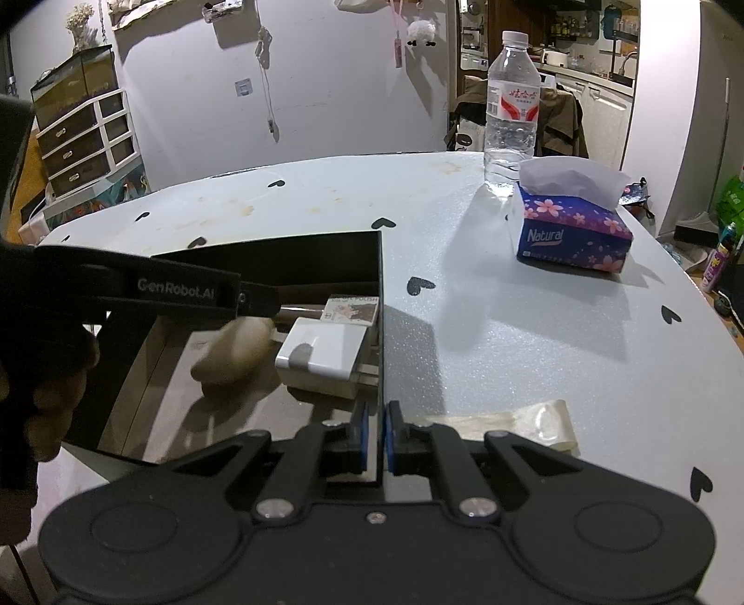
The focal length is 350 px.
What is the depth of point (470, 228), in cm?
36.0
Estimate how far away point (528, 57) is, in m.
0.30
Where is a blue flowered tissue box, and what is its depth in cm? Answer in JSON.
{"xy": [567, 230], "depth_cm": 27.6}
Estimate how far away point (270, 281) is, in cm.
26.5
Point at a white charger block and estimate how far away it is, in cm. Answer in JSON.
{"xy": [319, 356], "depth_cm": 20.8}
